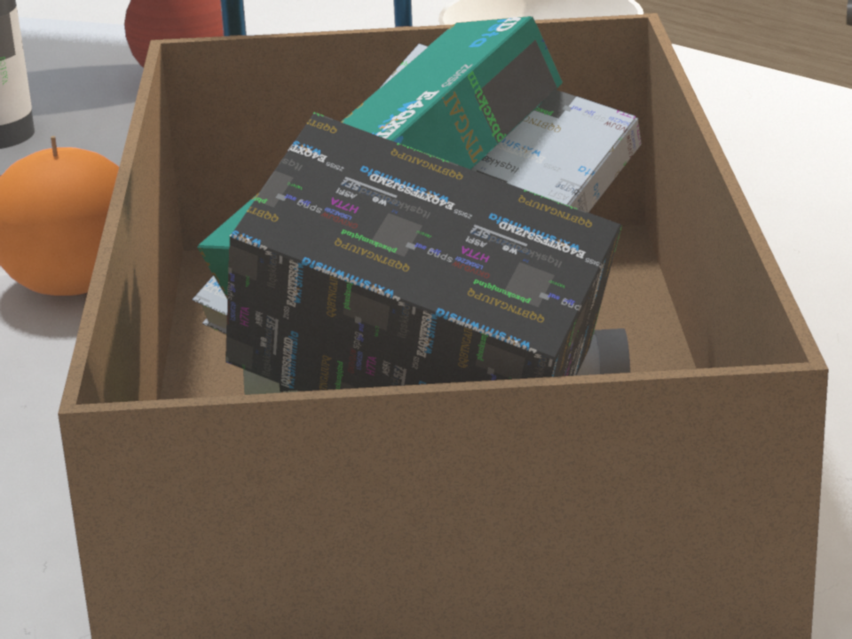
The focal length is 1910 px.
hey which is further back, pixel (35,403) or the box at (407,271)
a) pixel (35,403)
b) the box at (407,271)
a)
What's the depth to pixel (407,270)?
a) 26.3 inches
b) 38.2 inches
a)
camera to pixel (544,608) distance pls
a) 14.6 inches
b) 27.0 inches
b)
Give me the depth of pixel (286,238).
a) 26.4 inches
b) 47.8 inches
a)
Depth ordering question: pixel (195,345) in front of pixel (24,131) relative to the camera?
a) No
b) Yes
b)
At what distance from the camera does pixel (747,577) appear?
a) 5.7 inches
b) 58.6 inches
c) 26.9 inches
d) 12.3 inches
c)
